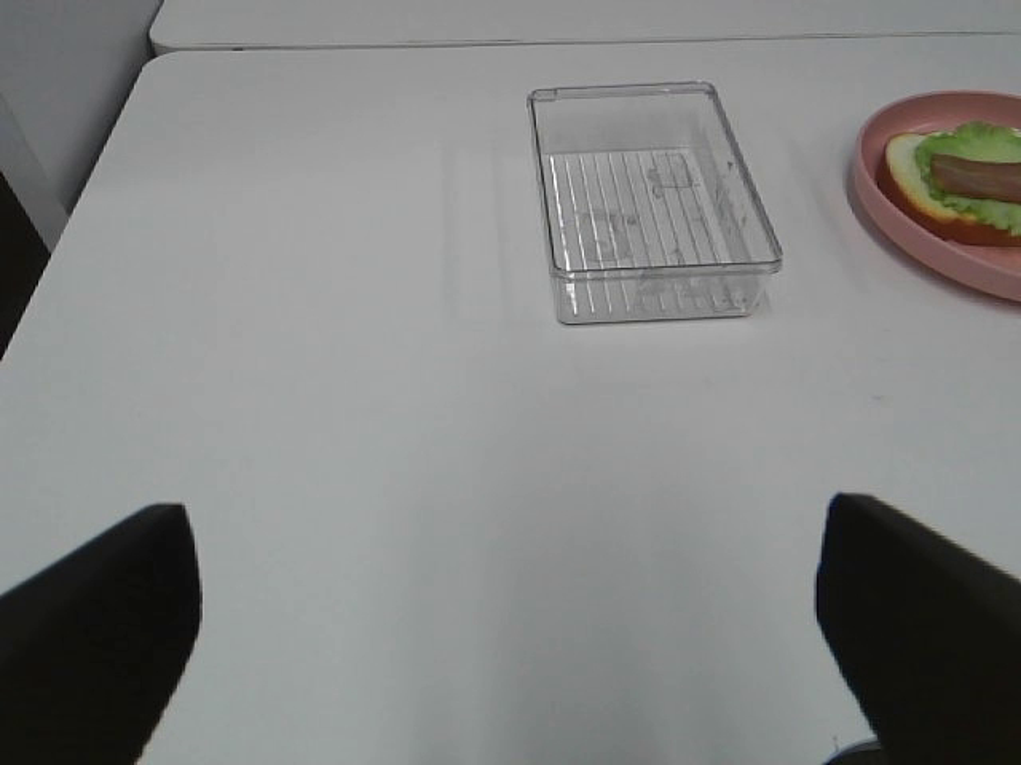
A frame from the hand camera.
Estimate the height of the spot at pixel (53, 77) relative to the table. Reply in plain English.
Its height is 0.055 meters.
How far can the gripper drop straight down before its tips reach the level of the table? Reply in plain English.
The drop is 0.244 meters.
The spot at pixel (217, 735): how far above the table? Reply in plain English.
Its height is 0.000 meters.
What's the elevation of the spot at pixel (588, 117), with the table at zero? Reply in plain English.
Its height is 0.028 meters.
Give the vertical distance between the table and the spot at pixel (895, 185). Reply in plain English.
It's 0.023 meters up.
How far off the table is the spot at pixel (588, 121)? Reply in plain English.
It's 0.025 meters up.
